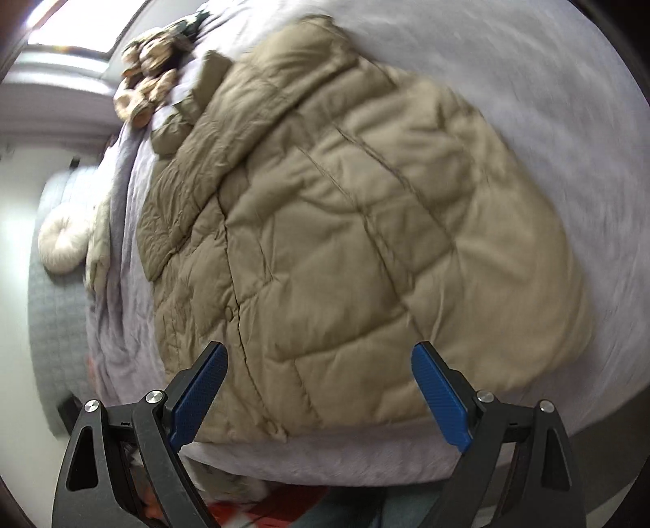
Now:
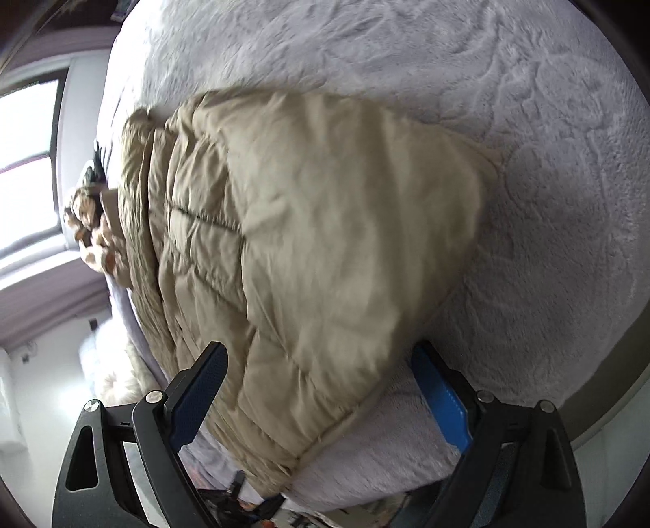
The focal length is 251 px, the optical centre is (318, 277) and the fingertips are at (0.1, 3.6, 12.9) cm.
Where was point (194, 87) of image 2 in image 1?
[429, 68]
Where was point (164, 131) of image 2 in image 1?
[380, 72]
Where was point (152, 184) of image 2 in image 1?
[333, 103]
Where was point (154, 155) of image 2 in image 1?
[357, 81]
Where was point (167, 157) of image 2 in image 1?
[368, 96]
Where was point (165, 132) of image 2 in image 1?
[383, 74]
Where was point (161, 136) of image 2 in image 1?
[375, 72]
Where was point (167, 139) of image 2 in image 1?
[384, 82]
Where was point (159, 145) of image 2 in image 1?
[369, 78]
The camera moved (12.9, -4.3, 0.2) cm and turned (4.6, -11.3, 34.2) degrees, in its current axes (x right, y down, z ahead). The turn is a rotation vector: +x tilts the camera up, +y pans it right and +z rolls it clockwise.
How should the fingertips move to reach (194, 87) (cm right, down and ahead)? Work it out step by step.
Same point in image 1: (429, 68)
Lens distortion: too large to triangulate
Depth by eye ≈ 15.3 cm
Right of the camera ≈ -11.0 cm
Down from the camera ≈ -16.9 cm
Offset = (right, down, depth) - fingertips = (-11.0, -16.9, 15.3) - (0.1, 3.6, 12.9) = (-11.1, -20.5, 2.4) cm
Between the fingers? no
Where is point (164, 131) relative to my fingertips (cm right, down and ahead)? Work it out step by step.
Same point in image 1: (380, 72)
Lens distortion: too large to triangulate
Depth by eye ≈ 17.2 cm
Right of the camera ≈ -14.4 cm
Down from the camera ≈ -13.6 cm
Offset = (right, down, depth) - fingertips = (-14.4, -13.6, 17.2) - (0.1, 3.6, 12.9) = (-14.5, -17.2, 4.3) cm
Between the fingers? no
